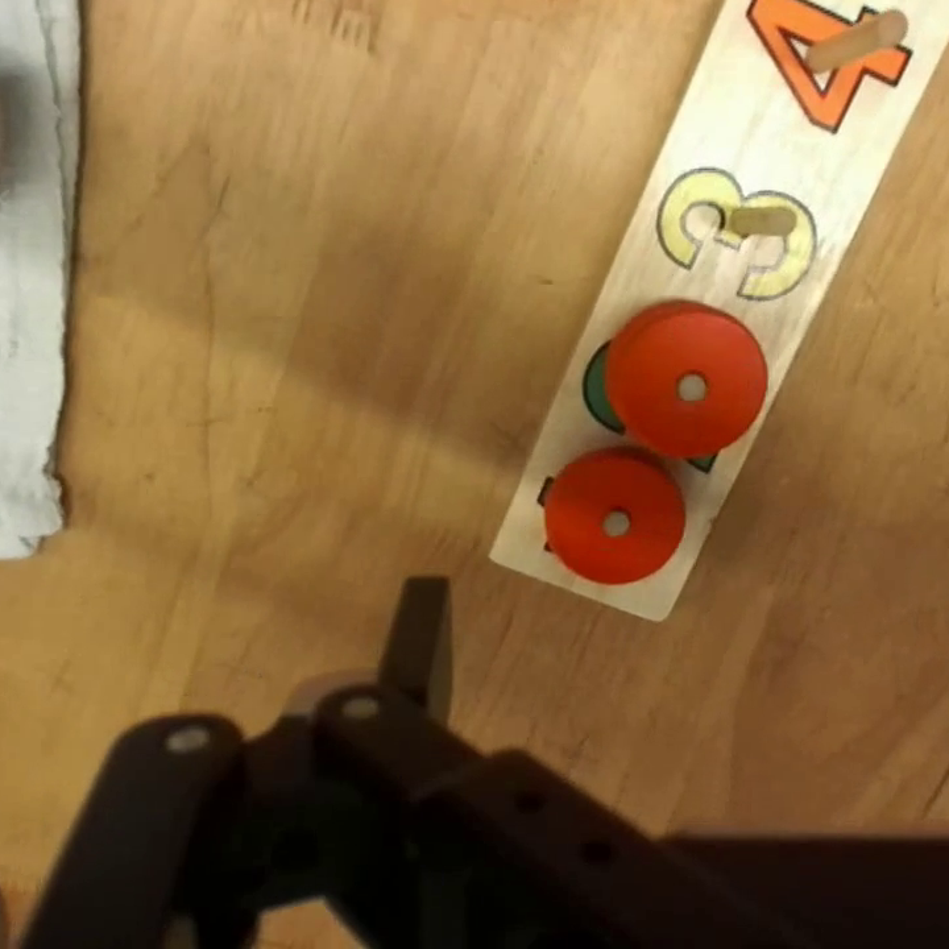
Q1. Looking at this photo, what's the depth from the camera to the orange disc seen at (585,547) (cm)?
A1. Depth: 25.2 centimeters.

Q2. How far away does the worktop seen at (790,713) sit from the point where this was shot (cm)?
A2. Looks like 29.2 centimeters.

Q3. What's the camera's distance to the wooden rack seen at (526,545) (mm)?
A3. Roughly 268 millimeters.

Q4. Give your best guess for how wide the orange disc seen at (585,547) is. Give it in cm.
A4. My estimate is 3.6 centimeters.

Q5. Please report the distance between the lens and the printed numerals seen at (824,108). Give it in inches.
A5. That's 9.2 inches.

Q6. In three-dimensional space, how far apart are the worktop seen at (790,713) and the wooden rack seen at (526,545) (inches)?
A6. Just about 3.9 inches.

